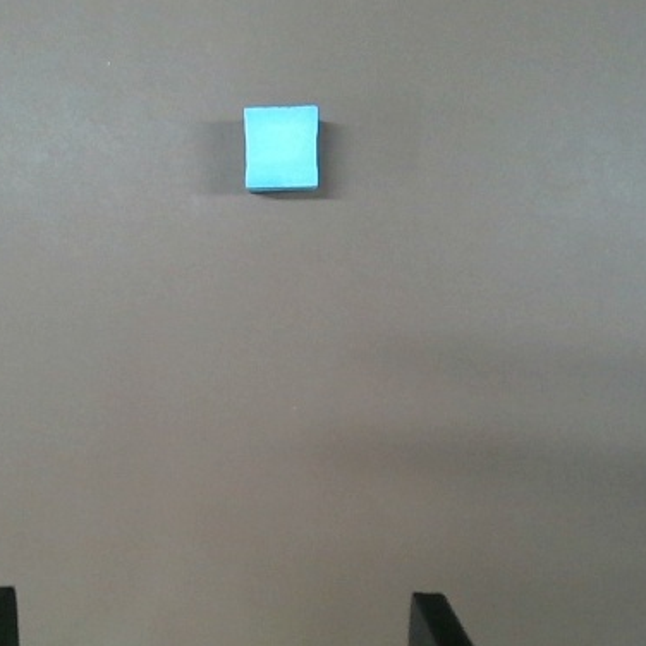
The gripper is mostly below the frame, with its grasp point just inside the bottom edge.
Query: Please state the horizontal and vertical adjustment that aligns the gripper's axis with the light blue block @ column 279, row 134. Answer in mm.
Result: Move the gripper 28 millimeters to the right and 222 millimeters up.
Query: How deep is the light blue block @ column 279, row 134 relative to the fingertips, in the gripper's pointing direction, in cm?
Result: Looks like 38.3 centimeters.
